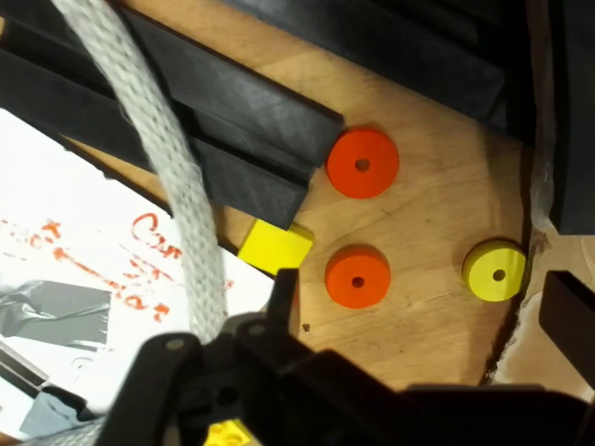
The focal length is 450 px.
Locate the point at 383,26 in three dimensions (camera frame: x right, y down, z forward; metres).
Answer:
(0.037, -0.084, 0.192)

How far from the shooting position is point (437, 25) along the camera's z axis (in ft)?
0.640

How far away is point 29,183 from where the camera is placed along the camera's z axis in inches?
9.29

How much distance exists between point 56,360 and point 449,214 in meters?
0.243

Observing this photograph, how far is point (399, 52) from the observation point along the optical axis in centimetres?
19.6

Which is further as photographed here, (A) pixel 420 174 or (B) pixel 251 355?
(A) pixel 420 174

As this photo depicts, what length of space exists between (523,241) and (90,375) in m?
0.267

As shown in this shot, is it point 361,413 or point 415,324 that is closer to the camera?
point 361,413

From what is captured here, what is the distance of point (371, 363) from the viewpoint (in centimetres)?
28.8

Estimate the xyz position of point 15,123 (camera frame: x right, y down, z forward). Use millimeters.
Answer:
(-130, -46, 224)

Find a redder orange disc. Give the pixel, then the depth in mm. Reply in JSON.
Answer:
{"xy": [362, 145], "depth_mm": 218}

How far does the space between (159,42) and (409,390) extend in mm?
175

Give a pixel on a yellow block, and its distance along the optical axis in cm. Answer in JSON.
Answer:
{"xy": [277, 246], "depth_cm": 24.0}

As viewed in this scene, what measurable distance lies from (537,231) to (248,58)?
0.167 metres

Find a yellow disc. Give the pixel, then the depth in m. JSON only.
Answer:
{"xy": [486, 266], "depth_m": 0.244}

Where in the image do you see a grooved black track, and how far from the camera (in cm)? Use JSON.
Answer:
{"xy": [249, 99], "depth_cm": 20.8}

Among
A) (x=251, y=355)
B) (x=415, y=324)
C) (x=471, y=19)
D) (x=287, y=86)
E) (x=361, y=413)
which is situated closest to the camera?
(x=361, y=413)

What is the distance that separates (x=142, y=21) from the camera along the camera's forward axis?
19.8cm

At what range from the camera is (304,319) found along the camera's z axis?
275 millimetres

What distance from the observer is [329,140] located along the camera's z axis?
21.4 centimetres

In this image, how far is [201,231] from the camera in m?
0.222

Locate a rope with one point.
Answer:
(168,143)
